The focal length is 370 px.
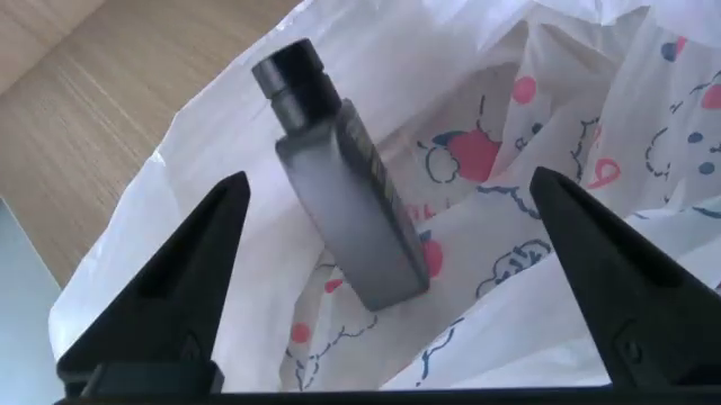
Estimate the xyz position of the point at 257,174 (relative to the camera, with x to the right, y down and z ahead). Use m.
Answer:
(-0.058, -0.014, 0.210)

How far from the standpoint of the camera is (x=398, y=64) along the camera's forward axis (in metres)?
0.230

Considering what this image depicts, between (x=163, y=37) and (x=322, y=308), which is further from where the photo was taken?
(x=163, y=37)

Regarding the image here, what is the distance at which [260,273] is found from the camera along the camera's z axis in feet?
0.701

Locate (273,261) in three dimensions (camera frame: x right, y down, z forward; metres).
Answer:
(-0.052, 0.036, 0.219)

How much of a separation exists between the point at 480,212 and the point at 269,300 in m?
0.132

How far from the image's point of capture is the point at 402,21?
0.226 m

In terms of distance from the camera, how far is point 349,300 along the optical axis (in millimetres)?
214

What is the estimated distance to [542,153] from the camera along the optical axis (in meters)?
0.214

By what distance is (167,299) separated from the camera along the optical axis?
0.255 ft

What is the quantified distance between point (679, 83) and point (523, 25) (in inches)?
4.14

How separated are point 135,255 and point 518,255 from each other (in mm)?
194

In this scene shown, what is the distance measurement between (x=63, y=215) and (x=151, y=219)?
0.157 metres

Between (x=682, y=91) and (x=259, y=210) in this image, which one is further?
(x=259, y=210)

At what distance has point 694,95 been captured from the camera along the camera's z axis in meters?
0.143

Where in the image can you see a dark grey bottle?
(348, 214)

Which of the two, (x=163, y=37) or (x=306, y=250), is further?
(x=163, y=37)

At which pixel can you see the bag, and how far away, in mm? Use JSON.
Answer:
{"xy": [507, 146], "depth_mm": 225}

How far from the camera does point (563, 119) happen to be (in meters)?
0.212
